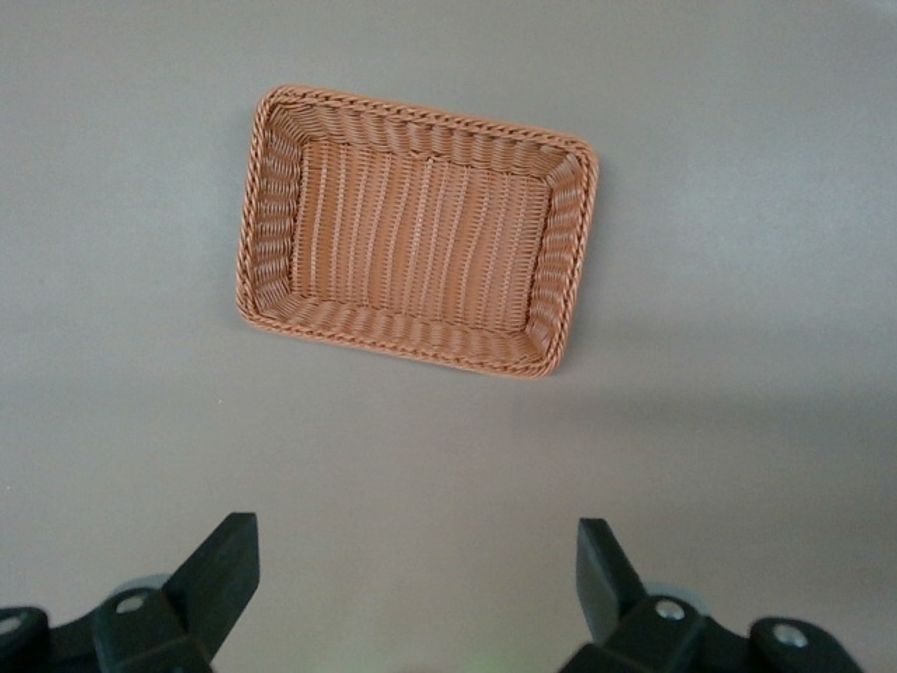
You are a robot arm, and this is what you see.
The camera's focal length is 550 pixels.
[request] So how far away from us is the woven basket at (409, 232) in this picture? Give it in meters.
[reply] 0.602 m from the camera.
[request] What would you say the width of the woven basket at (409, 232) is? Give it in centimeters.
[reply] My estimate is 34.1 cm.
